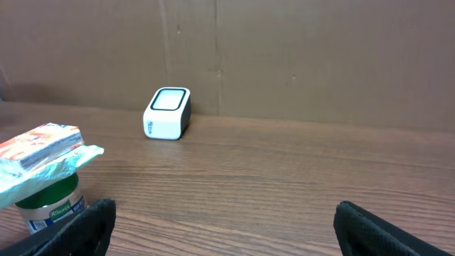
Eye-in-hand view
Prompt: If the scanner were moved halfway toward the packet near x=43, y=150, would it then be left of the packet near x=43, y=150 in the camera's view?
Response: No

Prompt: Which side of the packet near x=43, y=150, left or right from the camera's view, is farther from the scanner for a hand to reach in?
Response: Left

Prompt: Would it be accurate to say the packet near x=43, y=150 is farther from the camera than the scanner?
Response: No

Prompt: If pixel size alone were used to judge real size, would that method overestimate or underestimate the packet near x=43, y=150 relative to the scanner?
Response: Overestimate

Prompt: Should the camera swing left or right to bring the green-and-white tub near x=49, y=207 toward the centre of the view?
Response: Left

